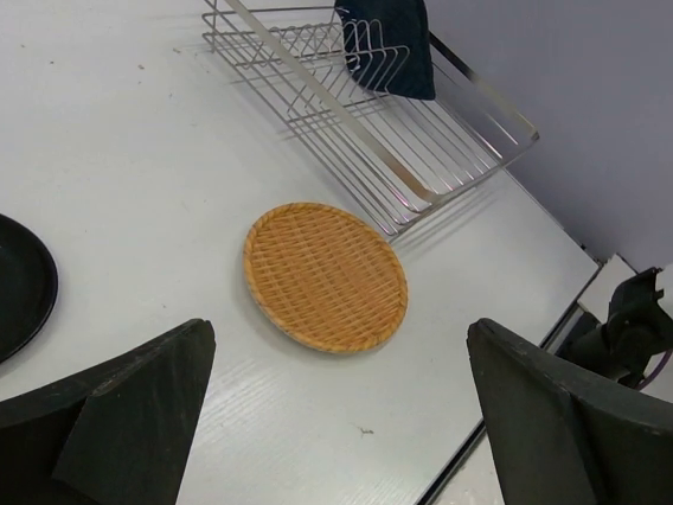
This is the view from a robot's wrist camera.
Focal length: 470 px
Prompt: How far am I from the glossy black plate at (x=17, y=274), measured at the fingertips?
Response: Approximately 32.1 centimetres.

